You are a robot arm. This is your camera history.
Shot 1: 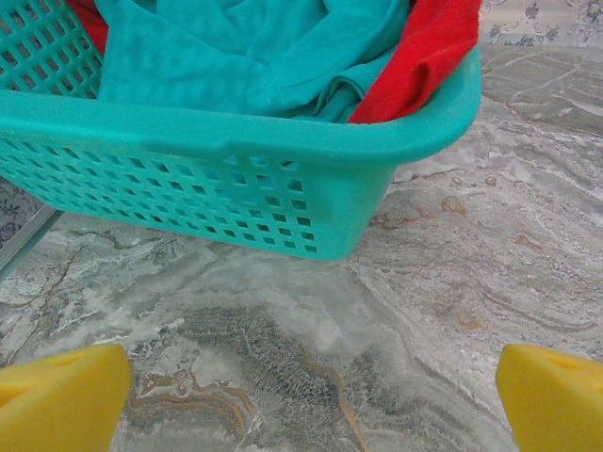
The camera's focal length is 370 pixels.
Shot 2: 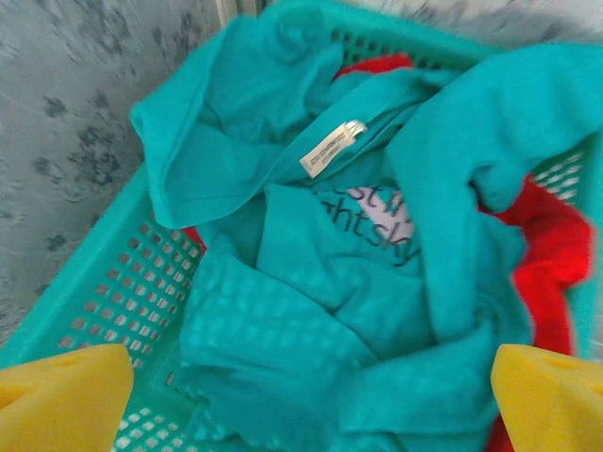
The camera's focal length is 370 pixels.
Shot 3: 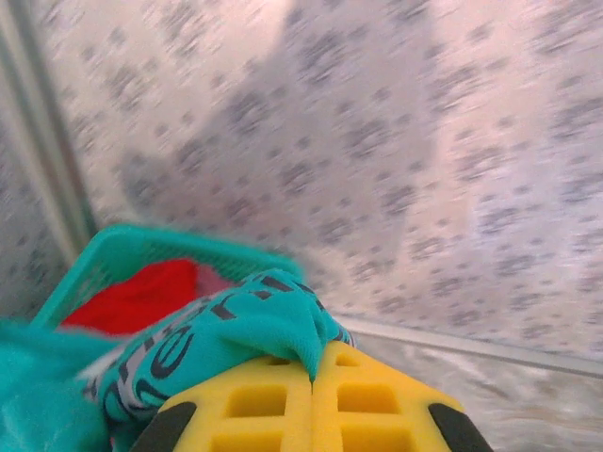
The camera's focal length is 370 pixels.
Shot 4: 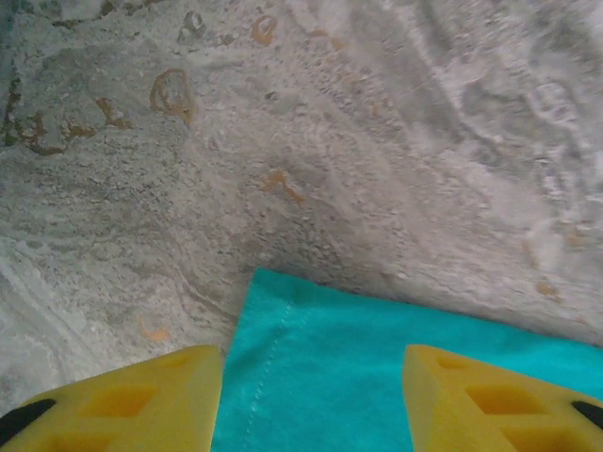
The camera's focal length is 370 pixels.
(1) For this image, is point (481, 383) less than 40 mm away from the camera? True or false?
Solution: False.
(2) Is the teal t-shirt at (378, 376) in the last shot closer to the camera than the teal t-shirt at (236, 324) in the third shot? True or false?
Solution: False.
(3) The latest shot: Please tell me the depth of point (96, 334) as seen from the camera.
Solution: 118 mm.
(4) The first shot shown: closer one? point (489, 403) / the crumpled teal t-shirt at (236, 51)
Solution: Point (489, 403).
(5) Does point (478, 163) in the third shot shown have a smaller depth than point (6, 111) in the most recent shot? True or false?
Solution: False.
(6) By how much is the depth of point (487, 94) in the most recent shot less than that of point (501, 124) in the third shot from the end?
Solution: 114 mm.
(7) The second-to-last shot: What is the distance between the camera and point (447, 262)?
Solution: 470 mm.
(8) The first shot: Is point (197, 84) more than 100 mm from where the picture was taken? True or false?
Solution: True.
